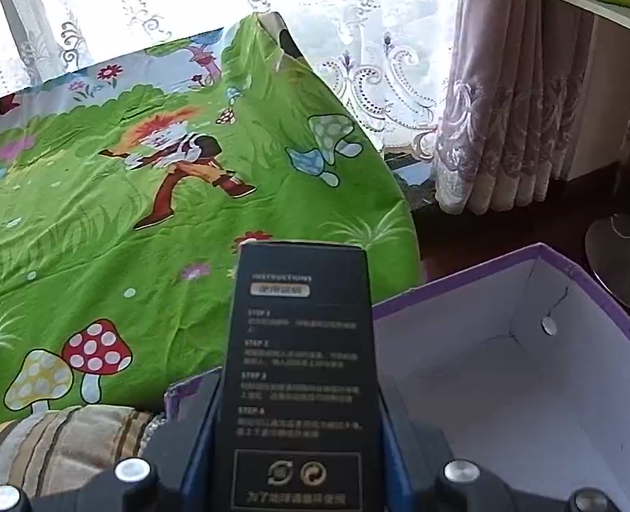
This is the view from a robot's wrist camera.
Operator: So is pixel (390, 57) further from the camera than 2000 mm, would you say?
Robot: No.
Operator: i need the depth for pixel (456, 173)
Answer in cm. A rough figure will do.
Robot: 109 cm from the camera.
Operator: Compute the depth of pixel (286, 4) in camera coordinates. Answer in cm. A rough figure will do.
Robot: Roughly 78 cm.
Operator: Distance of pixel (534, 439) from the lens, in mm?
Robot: 323 mm or so.
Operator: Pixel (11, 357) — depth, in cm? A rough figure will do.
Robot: Estimated at 30 cm.
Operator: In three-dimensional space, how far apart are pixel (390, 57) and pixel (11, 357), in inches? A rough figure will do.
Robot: About 39 in.
